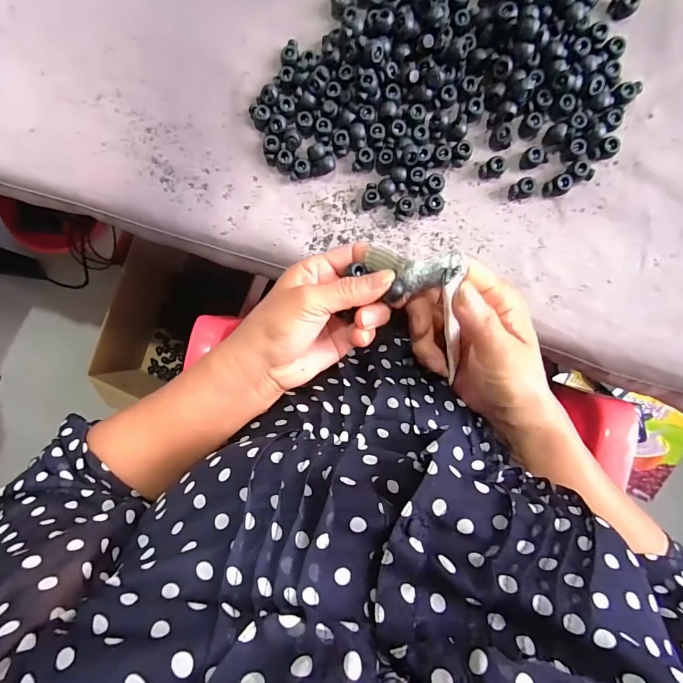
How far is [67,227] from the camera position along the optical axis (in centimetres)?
70.2

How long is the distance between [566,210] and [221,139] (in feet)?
0.987

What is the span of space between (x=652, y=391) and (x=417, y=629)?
329mm

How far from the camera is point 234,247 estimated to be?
35.5 cm

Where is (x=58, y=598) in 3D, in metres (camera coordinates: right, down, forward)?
(-0.135, 0.122, 0.161)

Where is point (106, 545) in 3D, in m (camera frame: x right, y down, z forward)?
(-0.140, 0.122, 0.207)

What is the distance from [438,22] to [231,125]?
18.1 cm

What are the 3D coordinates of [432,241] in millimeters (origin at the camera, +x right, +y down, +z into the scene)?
(75, -82, 354)

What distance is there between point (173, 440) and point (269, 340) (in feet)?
0.365

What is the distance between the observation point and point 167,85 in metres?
0.360

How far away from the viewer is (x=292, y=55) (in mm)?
349

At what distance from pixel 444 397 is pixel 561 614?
6.30 inches

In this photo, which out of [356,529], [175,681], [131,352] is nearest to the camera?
[175,681]

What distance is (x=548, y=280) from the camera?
1.167 feet

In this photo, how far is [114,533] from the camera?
0.706 ft

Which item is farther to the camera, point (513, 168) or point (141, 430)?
point (513, 168)

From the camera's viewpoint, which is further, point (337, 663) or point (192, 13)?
point (192, 13)

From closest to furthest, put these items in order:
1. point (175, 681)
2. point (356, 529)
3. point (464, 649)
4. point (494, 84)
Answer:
1. point (175, 681)
2. point (464, 649)
3. point (356, 529)
4. point (494, 84)

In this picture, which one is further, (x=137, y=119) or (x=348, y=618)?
(x=137, y=119)

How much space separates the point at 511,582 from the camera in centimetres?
17.2

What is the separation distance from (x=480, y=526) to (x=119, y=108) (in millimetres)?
437

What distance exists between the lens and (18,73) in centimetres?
36.0

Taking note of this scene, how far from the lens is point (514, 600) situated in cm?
16.9
